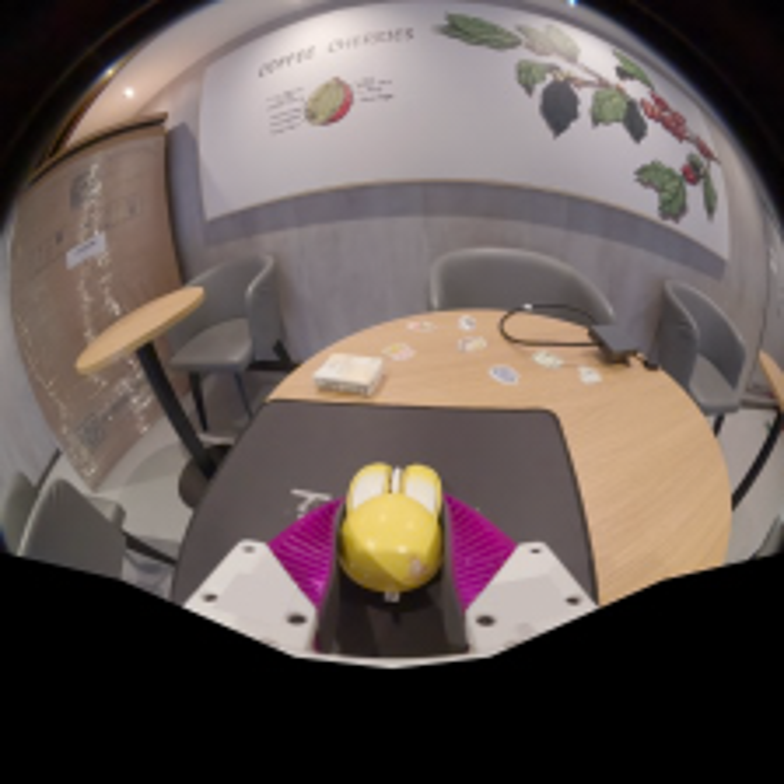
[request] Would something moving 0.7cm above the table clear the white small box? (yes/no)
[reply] No
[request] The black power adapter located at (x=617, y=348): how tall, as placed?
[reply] 3.7cm
